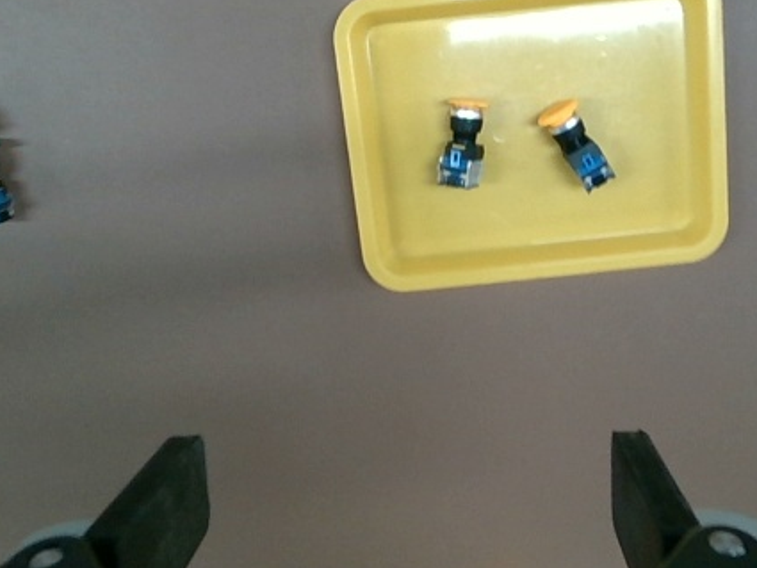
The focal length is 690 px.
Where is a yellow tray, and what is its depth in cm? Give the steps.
Location: (626, 40)
Edge pixels: (349, 146), (724, 108)
Span in the image = √((724 - 349)² + (146 - 108)²) = 377 px
Real span ≈ 33.4 cm
Depth = focal length · real span / span in the image = 690 · 33.4 / 377 = 61.1 cm
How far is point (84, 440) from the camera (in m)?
0.696
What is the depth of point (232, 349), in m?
0.675
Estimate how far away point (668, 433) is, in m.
0.689
